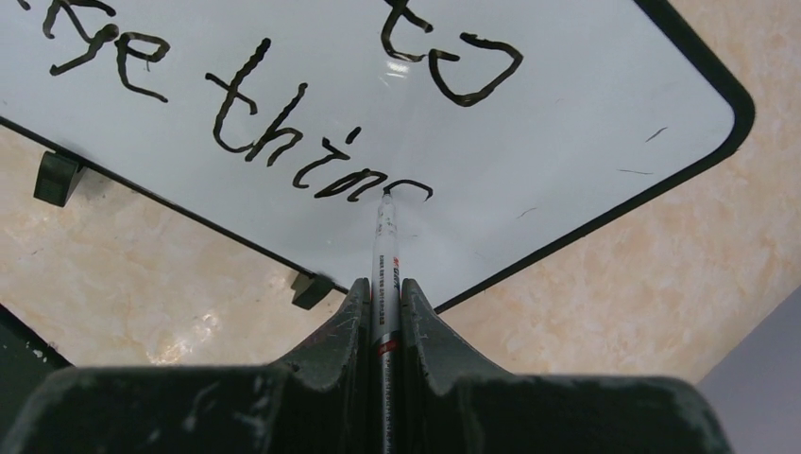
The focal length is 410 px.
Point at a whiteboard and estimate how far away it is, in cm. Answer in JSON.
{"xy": [260, 106], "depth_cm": 16.4}
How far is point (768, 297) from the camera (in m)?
0.46
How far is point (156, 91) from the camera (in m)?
0.17
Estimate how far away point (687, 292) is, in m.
0.41
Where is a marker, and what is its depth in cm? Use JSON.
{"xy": [384, 303], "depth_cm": 10.9}
